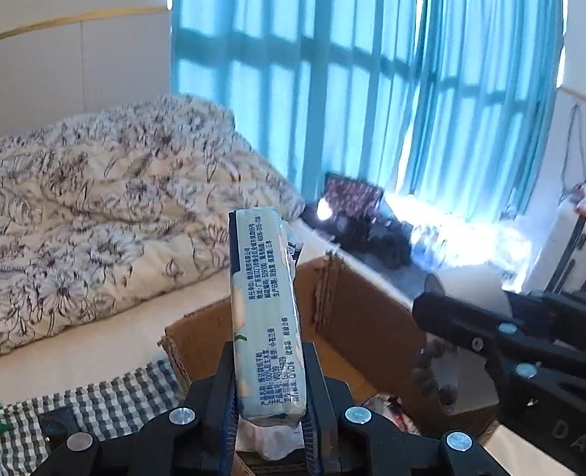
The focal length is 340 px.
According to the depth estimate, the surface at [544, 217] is 144 cm from the camera.
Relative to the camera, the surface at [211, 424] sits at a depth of 7 cm.
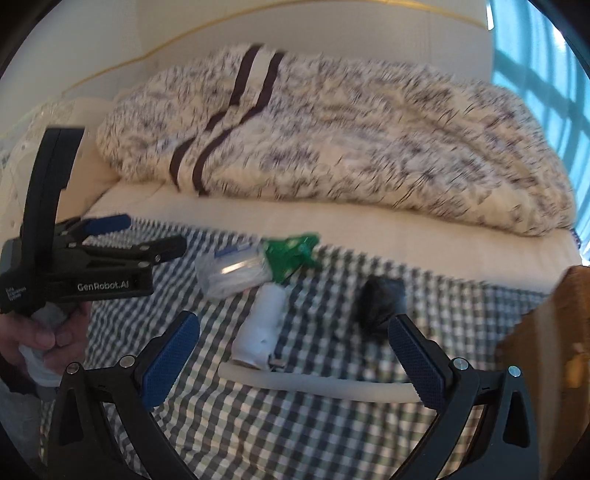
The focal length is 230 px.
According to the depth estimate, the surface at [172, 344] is 8 cm from the camera.
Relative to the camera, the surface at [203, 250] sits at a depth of 35 cm.
